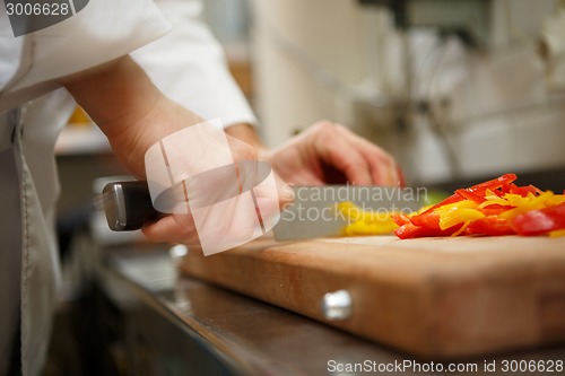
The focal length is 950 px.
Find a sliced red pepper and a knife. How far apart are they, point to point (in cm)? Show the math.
Sliced red pepper: at (492, 184), depth: about 70.6 cm
Knife: at (292, 217), depth: about 77.0 cm
Offset across the image: about 15.1 cm
Depth offset = 77.0 - 70.6 = 6.4 cm
Straight-line distance = sqrt(offset across the image^2 + depth offset^2) = sqrt(15.1^2 + 6.4^2) = 16.4 cm
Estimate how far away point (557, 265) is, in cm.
54.7
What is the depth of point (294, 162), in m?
0.952
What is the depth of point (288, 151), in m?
0.950
